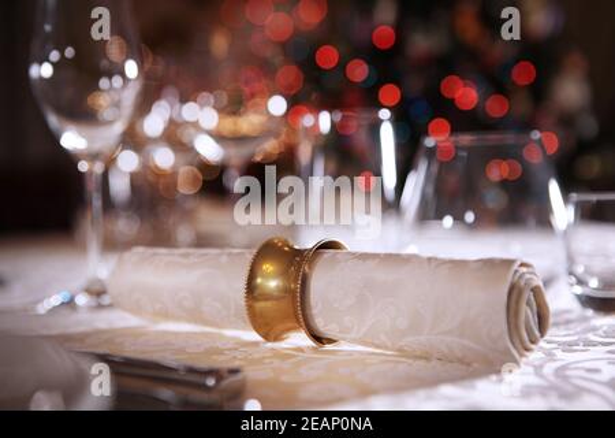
Of the rolled white cloth napkin and the wine glass stem at 94,221, the camera is closer to the rolled white cloth napkin.
To grasp the wine glass stem at 94,221, the gripper must open about 9 mm.
Based on the photo, the length of the gold napkin ring is estimated at 47 mm.
